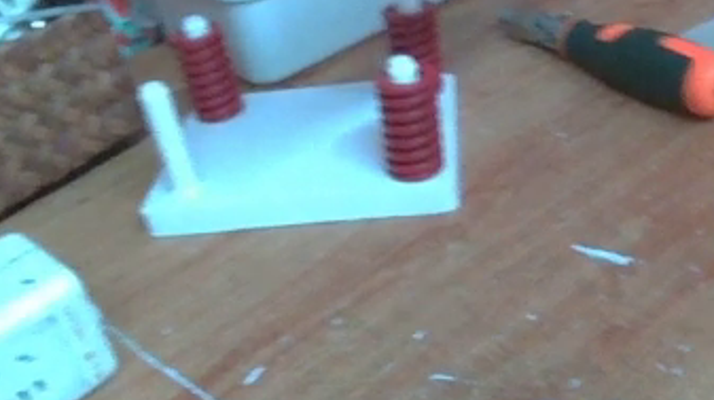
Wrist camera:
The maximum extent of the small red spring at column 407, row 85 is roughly 6.1 centimeters.
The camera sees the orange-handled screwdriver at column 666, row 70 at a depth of 44.3 centimeters.
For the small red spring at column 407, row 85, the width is 2.6 centimeters.
